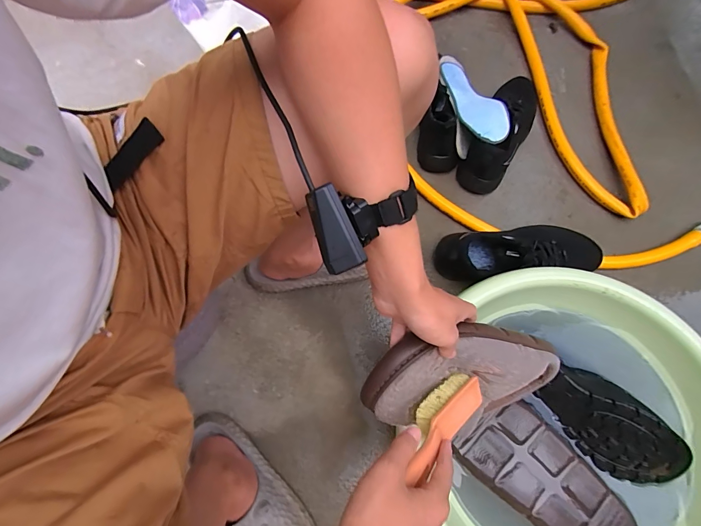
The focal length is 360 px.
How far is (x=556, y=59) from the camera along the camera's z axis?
918mm

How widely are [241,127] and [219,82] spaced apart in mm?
44

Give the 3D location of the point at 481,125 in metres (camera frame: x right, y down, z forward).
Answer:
(0.260, -0.272, 0.711)

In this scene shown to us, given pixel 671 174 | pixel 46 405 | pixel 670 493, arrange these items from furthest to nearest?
pixel 671 174 → pixel 670 493 → pixel 46 405

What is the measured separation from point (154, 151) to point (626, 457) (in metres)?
0.735

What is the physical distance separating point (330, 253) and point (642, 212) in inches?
30.95

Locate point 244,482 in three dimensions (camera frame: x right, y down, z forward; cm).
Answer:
(-16.2, 33.7, 55.0)

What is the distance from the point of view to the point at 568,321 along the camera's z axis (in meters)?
0.602

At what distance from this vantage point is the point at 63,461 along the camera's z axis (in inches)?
11.95

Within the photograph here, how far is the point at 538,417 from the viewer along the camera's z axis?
1.811 feet

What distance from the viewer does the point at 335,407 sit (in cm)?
67.5

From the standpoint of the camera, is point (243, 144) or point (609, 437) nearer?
point (243, 144)

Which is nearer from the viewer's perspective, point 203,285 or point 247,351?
point 203,285

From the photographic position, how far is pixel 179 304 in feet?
1.417

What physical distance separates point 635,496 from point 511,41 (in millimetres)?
1025

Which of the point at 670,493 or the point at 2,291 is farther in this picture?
the point at 670,493

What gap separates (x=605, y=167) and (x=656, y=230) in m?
0.175

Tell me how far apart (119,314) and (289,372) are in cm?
43.5

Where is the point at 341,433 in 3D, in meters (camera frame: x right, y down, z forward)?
(-0.016, 0.313, 0.659)

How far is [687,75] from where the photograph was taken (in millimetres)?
883

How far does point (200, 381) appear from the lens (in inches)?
27.37

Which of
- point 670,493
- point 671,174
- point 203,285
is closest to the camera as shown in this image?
point 203,285

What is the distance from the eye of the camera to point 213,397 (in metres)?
0.690
